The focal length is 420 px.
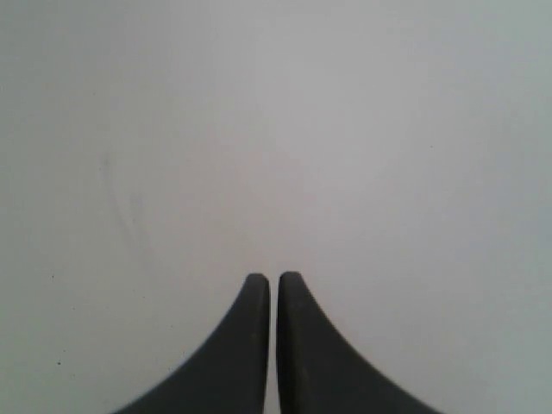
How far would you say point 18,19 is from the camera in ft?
0.896

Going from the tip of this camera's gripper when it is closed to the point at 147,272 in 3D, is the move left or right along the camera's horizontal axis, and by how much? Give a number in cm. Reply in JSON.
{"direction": "left", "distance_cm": 7.3}

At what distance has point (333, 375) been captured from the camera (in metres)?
0.070

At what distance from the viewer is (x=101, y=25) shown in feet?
0.915

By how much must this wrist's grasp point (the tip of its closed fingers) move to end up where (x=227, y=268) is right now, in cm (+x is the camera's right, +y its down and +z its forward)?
(-2.7, 1.5, 13.1)

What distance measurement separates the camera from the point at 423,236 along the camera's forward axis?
0.270 meters

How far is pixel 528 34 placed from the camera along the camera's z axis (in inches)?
12.28

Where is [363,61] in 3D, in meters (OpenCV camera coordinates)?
(0.061, -0.088, 0.295)

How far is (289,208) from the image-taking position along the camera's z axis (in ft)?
0.871

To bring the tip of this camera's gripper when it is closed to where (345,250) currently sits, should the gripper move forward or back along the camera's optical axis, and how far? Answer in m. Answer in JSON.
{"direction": "forward", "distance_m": 0.143}

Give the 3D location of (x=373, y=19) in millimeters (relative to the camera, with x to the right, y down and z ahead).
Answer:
(70, -120, 302)

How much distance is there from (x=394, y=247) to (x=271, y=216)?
8.0cm

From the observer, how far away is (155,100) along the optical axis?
0.892ft

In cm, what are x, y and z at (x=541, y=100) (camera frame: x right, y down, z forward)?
(18.6, -6.2, 29.9)

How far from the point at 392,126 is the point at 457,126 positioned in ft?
0.149

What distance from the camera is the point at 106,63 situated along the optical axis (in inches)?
10.78

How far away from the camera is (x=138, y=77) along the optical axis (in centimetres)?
27.4

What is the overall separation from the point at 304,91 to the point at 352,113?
3.5cm

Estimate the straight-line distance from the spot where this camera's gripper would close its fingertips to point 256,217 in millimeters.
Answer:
142

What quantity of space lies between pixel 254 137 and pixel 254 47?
0.208ft

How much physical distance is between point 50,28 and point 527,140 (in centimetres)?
32.3

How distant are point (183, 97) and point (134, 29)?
0.057 metres
